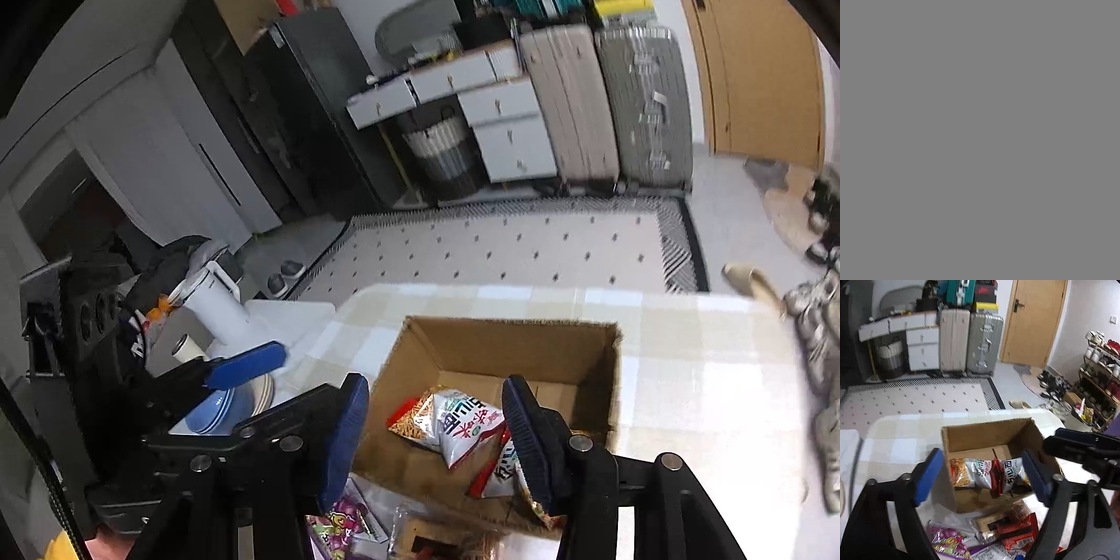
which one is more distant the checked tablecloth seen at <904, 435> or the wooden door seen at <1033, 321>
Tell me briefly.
The wooden door is the more distant one.
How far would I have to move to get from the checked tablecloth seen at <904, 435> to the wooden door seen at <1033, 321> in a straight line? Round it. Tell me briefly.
Roughly 2.6 metres.
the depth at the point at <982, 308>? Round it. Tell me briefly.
The point at <982, 308> sits about 1.2 metres away.
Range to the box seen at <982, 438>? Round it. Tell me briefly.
Approximately 0.3 metres.
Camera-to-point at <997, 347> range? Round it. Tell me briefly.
Close to 1.5 metres.
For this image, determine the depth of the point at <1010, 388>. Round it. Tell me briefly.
Roughly 1.7 metres from the viewpoint.
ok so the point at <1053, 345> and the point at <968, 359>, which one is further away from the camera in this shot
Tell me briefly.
It would be the point at <1053, 345>.
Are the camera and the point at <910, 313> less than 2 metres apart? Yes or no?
Yes
